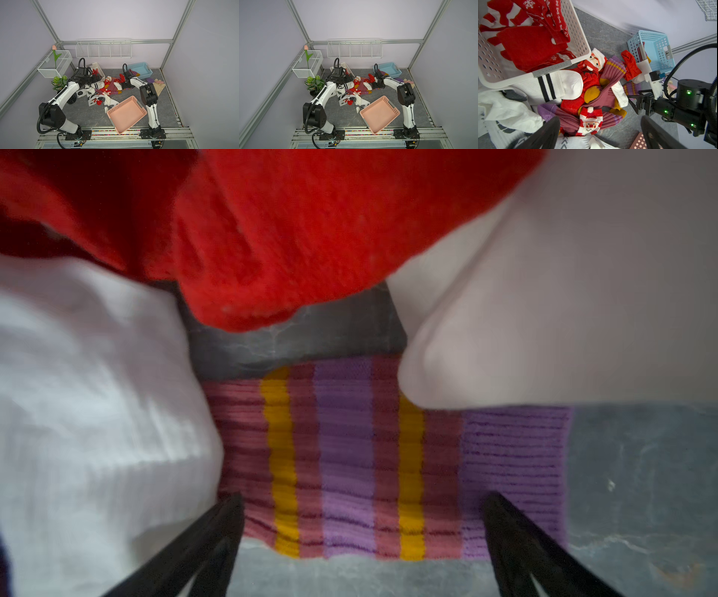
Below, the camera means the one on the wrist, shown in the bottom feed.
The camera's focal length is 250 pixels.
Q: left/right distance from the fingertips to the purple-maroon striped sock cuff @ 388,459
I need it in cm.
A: It comes to 1.0 centimeters right.
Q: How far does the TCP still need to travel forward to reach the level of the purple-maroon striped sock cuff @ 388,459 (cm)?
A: 1.0 centimeters forward.
